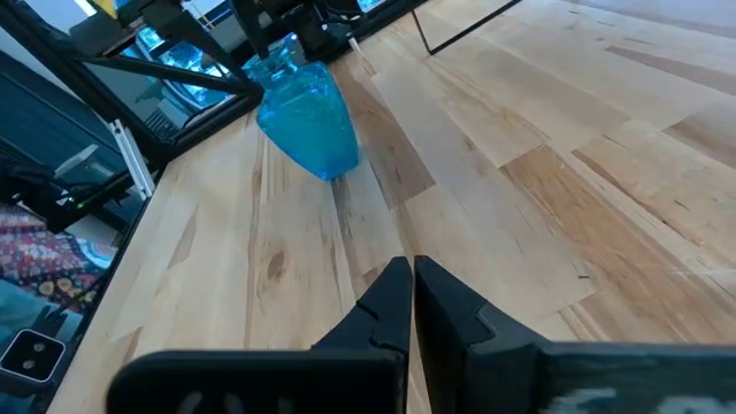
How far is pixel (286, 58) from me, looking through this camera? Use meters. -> 0.327 m
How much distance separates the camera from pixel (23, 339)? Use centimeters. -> 35.1 cm
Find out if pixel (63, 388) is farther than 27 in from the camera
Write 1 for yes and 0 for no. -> 0
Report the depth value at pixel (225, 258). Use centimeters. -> 37.3 cm
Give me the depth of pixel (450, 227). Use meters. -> 0.261 m
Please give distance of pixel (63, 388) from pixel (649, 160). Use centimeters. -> 51.6 cm
